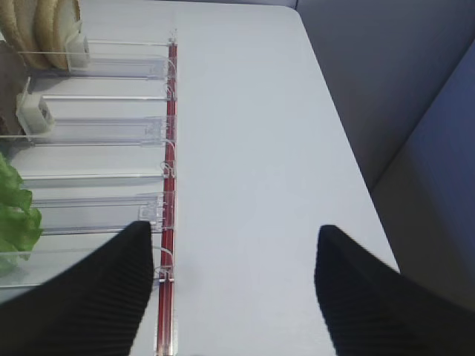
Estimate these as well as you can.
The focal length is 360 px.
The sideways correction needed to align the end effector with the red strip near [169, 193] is 6.5 centimeters left.
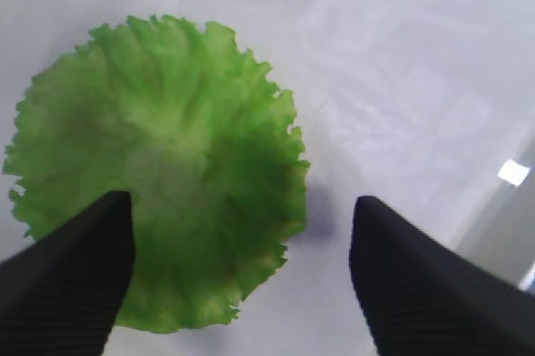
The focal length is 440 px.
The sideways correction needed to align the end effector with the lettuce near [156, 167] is 3.4 centimeters left.
